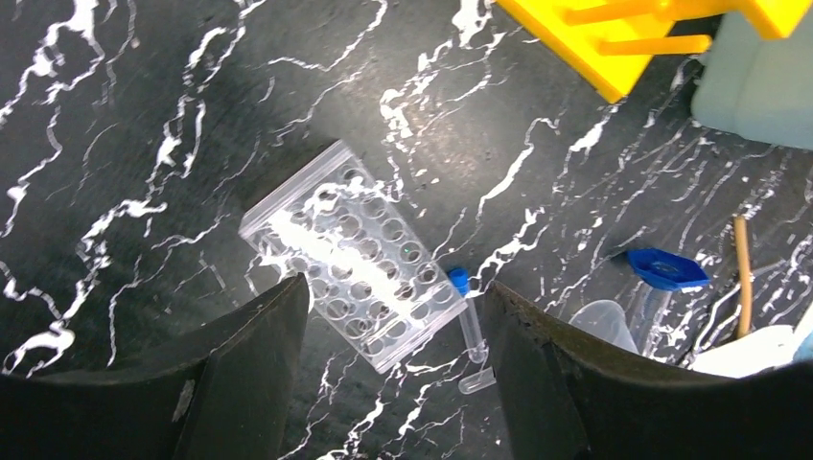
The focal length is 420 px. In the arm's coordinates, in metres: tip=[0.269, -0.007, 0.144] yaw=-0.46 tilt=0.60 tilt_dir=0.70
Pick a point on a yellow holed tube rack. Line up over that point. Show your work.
Yellow holed tube rack: pixel (605, 34)
Going straight down, the gripper lands at: (343, 200)
Gap right in the image ≈ 0.167 m
Gap up in the image ≈ 0.100 m
Image right, in the arm's axes = (cos(yaw), sin(yaw)) = (cos(-0.46), sin(-0.46)) = (0.896, -0.444)
Image up, in the arm's axes = (-sin(yaw), cos(yaw)) = (0.444, 0.896)
Move = gap right × image right + gap up × image up = 0.167 × (0.896, -0.444) + 0.100 × (0.444, 0.896) = (0.194, 0.015) m
New position = tip + move = (0.269, -0.007) + (0.194, 0.015) = (0.463, 0.008) m
Length of the move = √(0.194² + 0.015²) = 0.195 m
Lined up before moving (within 0.02 m)? 0.195 ≥ 0.02, so no
